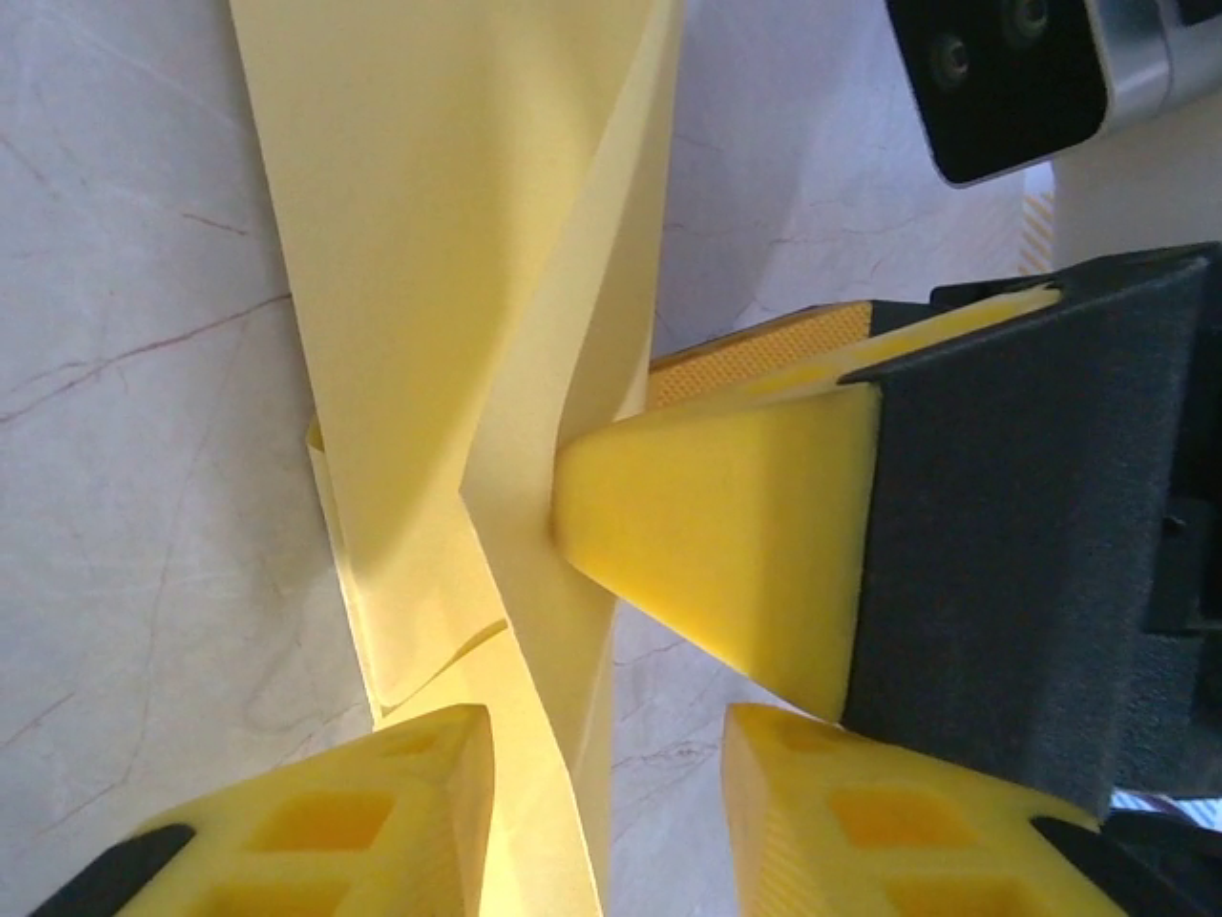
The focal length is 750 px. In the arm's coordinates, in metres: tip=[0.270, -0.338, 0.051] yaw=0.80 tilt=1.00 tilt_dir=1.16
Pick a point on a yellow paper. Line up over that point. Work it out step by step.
Yellow paper: pixel (464, 151)
Going straight down, the gripper lands at: (443, 688)
Error right in the image: about 0.005 m
Error up in the image: about 0.074 m
Image right, in the arm's axes = (cos(yaw), sin(yaw)) = (cos(0.80), sin(0.80)) = (0.697, 0.717)
Image up, in the arm's axes = (-sin(yaw), cos(yaw)) = (-0.717, 0.697)
Move = error right * image right + error up * image up = 0.005 * (0.697, 0.717) + 0.074 * (-0.717, 0.697) = (-0.050, 0.055) m
Target = tip + move = (0.270, -0.338) + (-0.050, 0.055) = (0.220, -0.283) m
Distance to move = sqrt((-0.050)^2 + 0.055^2) = 0.074 m
Lined up to begin with (within 0.02 m)? 0.074 >= 0.02, so no
